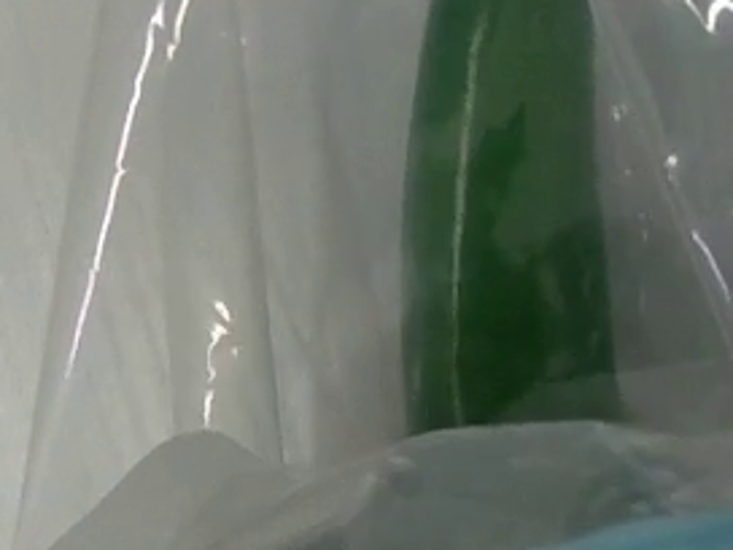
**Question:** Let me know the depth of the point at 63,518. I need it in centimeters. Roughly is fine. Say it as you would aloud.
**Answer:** Seventeen centimetres.

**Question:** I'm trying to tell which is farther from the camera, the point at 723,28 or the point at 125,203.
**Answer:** The point at 125,203.

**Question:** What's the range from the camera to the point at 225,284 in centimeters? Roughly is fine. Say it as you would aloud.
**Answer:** Fifteen centimetres.

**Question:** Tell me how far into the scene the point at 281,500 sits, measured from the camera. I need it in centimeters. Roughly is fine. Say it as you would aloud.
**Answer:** Fifteen centimetres.

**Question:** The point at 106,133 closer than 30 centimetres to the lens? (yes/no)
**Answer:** Yes.

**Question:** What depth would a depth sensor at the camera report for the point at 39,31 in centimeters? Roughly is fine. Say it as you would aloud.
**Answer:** Fifteen centimetres.

